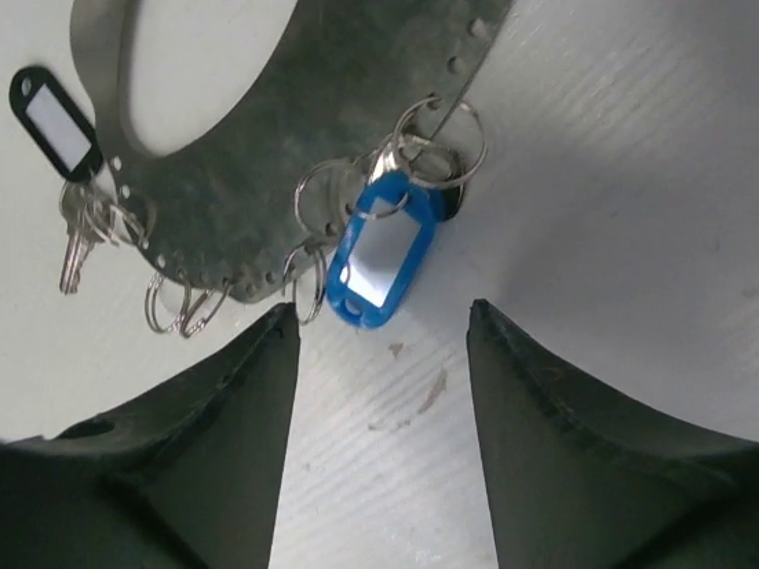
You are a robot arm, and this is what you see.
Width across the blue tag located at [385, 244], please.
roughly 2.2 cm
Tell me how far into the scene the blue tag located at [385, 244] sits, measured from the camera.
15.9 cm from the camera.
